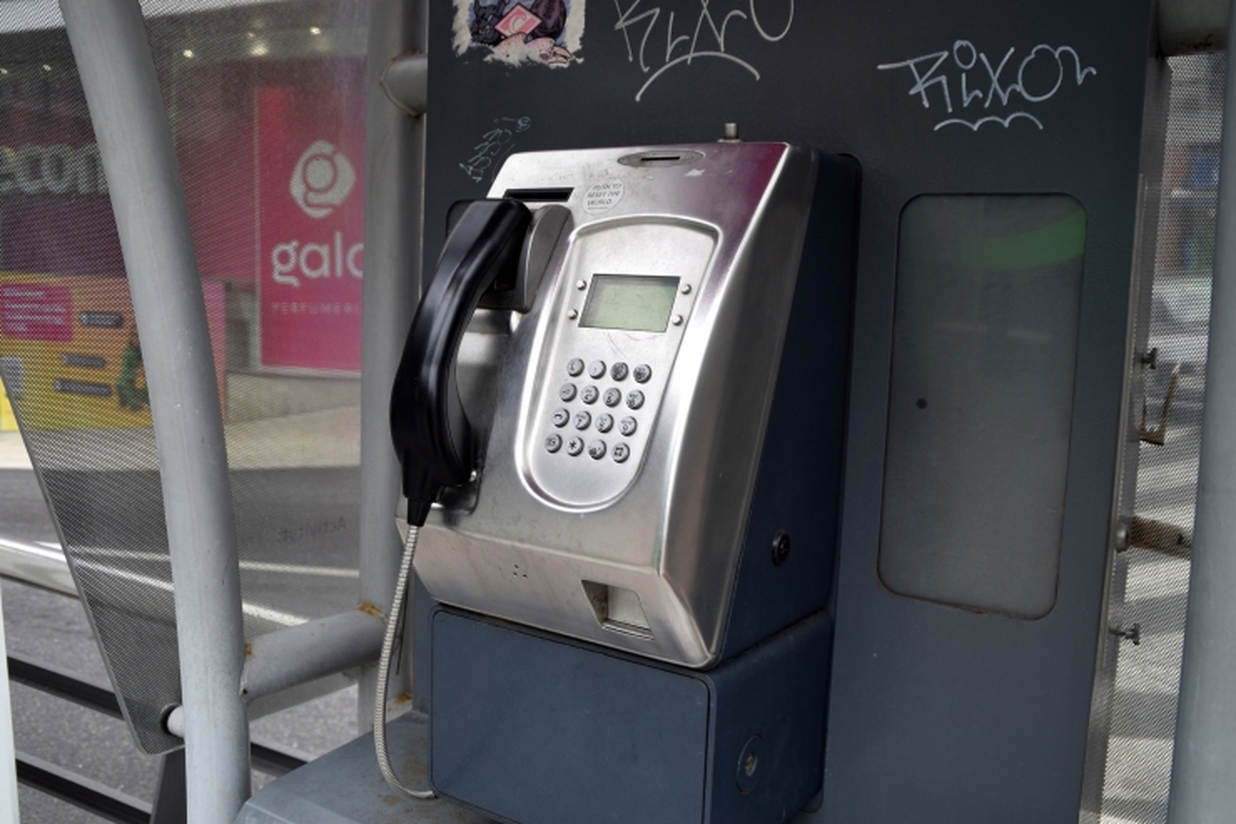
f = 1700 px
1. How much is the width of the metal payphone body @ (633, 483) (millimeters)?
Around 289 millimetres across.
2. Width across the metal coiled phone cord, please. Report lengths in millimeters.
That'd be about 7 millimetres.
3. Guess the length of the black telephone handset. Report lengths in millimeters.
I'd guess 216 millimetres.
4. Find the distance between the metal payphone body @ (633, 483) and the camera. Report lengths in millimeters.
Roughly 1054 millimetres from the viewpoint.
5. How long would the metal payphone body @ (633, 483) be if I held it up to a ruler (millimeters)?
Around 438 millimetres, longest side.
